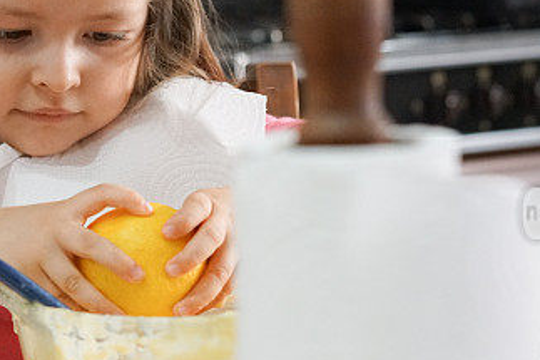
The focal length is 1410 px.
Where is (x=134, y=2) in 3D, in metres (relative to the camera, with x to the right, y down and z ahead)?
(-0.10, -0.13, 1.06)

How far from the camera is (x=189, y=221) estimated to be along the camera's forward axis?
2.60 ft

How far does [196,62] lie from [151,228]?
1.46 ft

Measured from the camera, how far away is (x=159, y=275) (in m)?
0.78

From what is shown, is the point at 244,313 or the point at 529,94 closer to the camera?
the point at 244,313

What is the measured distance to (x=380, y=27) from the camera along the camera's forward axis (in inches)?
16.0

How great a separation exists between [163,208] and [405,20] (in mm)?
1582

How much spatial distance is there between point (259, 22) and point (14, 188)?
1370 mm

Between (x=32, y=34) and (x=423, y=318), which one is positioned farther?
(x=32, y=34)

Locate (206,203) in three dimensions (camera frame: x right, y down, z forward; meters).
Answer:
(-0.04, 0.01, 0.82)

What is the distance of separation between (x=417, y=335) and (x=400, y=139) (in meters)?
0.06

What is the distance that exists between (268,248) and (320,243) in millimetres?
19

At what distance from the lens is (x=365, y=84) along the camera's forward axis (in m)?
0.41

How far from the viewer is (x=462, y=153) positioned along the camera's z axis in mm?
2278

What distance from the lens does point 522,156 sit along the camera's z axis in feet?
7.52

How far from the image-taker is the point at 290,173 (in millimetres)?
393

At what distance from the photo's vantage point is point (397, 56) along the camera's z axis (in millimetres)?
2194

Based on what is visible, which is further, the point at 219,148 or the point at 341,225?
the point at 219,148

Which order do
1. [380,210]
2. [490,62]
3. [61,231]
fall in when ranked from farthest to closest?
[490,62] → [61,231] → [380,210]

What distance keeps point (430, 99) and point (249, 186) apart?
1831mm

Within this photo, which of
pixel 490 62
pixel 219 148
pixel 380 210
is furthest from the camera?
pixel 490 62

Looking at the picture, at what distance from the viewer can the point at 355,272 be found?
39 cm

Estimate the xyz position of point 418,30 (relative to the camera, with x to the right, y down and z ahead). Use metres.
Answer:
(0.24, -0.24, 2.28)
